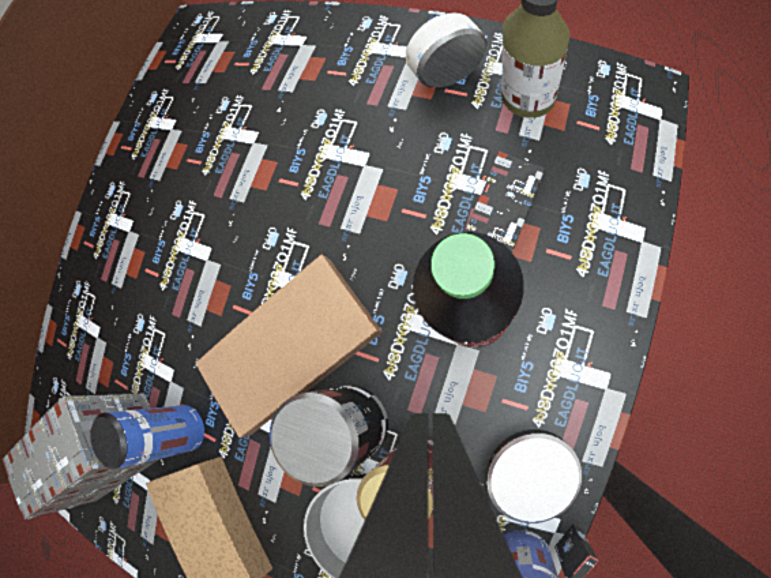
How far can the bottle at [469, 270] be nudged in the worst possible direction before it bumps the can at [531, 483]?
8.7 centimeters

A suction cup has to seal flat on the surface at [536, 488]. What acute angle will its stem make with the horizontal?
90°

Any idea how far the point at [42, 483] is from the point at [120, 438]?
16.5 centimeters

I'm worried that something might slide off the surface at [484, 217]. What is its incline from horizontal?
0°

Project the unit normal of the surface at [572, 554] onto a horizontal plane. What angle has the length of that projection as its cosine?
0°

